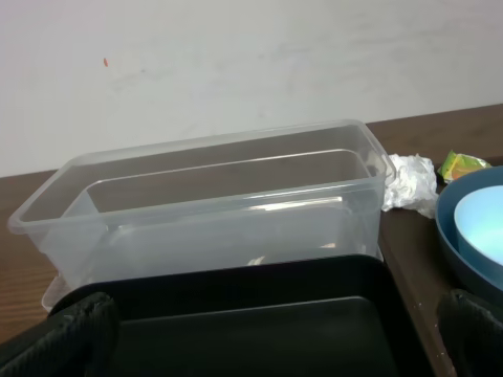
Relative to where the gripper currently aims, the black tray at column 300, row 318 lies 2 centimeters right and 15 centimeters down.
Distance from the fingertips to the tissue: 33 centimeters.
To be level with the black tray at column 300, row 318, the gripper must still advance 13 centimeters.
